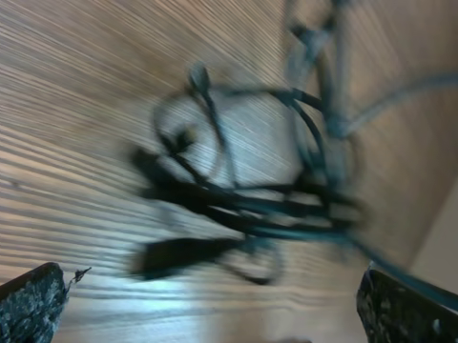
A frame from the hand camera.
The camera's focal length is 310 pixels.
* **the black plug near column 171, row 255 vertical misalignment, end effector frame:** down 13.6 cm
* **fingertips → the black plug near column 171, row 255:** 21.9 cm
